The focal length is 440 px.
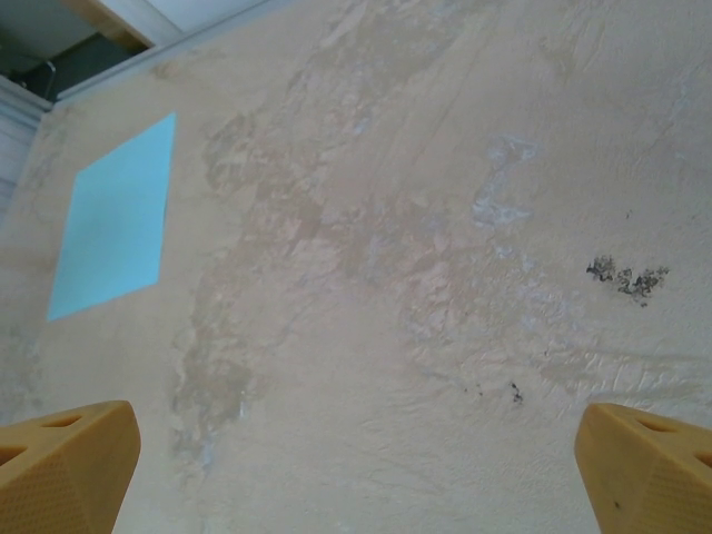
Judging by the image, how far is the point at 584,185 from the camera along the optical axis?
0.223 meters

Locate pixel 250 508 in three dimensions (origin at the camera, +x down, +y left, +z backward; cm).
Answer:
(15.4, 6.4, -27.3)

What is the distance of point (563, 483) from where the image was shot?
0.628 feet

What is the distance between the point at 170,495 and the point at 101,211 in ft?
1.072

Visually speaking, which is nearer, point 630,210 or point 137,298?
point 630,210

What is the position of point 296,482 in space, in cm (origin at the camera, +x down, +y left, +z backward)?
(13.1, 3.4, -26.2)

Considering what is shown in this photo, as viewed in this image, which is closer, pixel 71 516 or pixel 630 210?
pixel 71 516

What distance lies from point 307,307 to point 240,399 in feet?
0.265

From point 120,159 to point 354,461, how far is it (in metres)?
0.440

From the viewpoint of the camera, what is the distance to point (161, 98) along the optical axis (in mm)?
495

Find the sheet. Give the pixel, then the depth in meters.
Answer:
[117,228], 0.462 meters

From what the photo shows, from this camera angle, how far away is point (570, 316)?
0.209 meters

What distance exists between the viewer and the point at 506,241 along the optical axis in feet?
0.775

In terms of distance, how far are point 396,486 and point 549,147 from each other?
0.656ft

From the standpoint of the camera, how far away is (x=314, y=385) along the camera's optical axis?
0.275m

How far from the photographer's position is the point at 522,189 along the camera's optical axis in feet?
0.787

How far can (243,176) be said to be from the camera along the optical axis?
0.374m

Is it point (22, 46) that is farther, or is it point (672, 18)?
point (22, 46)
